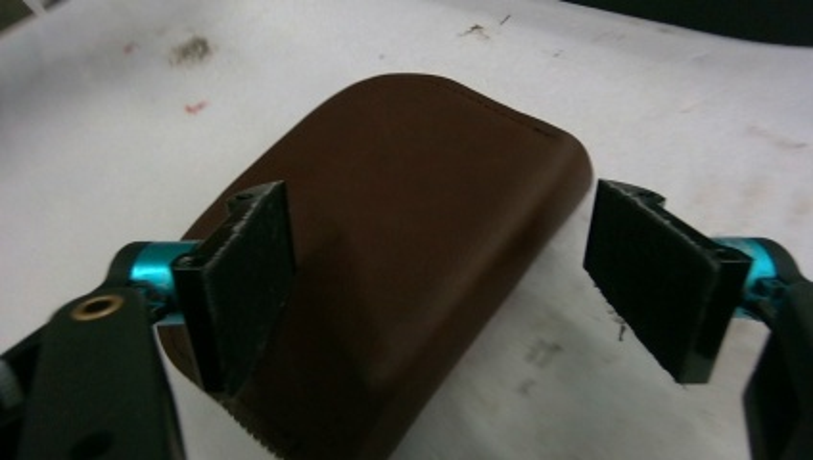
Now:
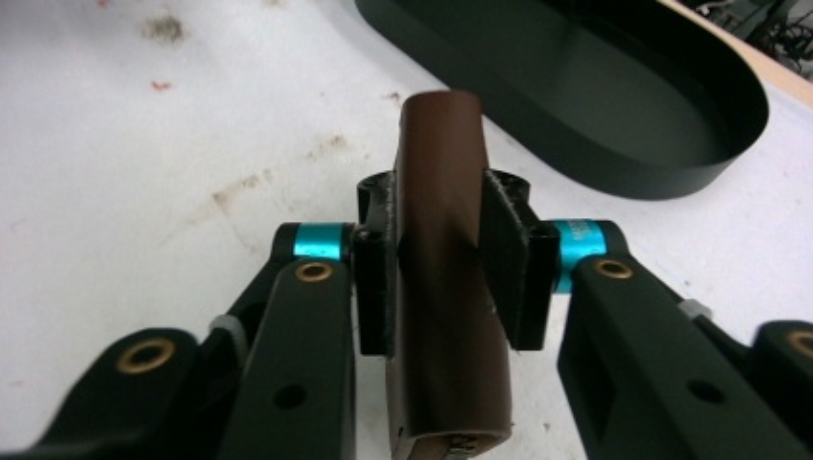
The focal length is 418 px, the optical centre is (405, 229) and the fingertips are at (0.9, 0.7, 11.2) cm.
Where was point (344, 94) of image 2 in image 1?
[409, 48]
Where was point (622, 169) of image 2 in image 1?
out of view
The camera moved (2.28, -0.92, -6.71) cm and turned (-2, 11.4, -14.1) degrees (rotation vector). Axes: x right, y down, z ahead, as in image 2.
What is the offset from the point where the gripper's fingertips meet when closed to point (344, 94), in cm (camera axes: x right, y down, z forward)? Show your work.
Match in image 1: (409, 48)
Lens distortion: small
Without the rotation = (409, 48) rotated by (2, -11.4, 14.1) degrees = (372, 25)
Shift in y = 25 - 94 = -69 px
Pixels from centre = 25 - 229 = -204 px
Depth = (focal length · move down - pixels from centre · move ahead) / shift = (418 · (-0.92) - (-204) · (-6.71)) / (-69) = (-384.56 - 1368.84) / (-69) = -1753.4 / (-69) = 25.4 cm
Right of the camera = (x - centre x) · depth / focal length = (344 - 405) · 25.4 / 418 = -3.7 cm
Down from the camera = (y - centre y) · depth / focal length = (94 - 229) · 25.4 / 418 = -8.2 cm
From the fingertips = (right, down, depth) - fingertips = (-3.7, -8.2, 25.4) - (0.9, 0.7, 11.2) = (-4.6, -8.9, 14.2) cm
Is that point where the fingertips would close? no
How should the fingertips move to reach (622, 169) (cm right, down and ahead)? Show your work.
Match in image 1: out of view, so can't triangulate
Depth by eye ≈ 21.4 cm
Right of the camera = (x - centre x) · depth / focal length = (622 - 405) · 21.4 / 418 = 11.1 cm
Down from the camera = (y - centre y) · depth / focal length = (169 - 229) · 21.4 / 418 = -3.1 cm
From the fingertips = (right, down, depth) - fingertips = (11.1, -3.1, 21.4) - (0.9, 0.7, 11.2) = (10.2, -3.8, 10.2) cm
Is that point where the fingertips would close? no
